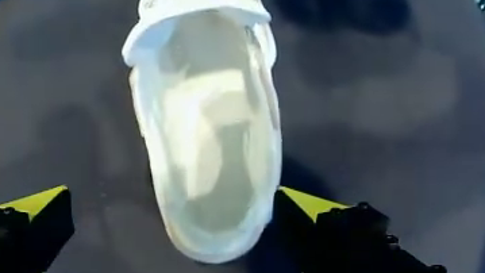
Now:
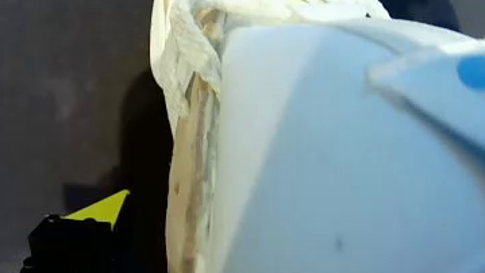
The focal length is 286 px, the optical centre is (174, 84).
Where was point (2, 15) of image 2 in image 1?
[66, 20]
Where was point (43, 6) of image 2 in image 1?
[92, 13]
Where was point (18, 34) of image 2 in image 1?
[77, 31]
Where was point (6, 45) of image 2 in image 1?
[70, 38]
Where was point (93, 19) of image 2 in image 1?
[123, 19]
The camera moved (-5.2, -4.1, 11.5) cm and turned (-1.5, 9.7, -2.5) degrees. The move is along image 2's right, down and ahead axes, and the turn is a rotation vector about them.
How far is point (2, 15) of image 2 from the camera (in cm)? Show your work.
Match in image 1: (66, 20)
Lens distortion: too large to triangulate
Depth ~ 18.5 cm
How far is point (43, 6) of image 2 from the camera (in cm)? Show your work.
Match in image 1: (92, 13)
Lens distortion: too large to triangulate
Depth ~ 18.5 cm
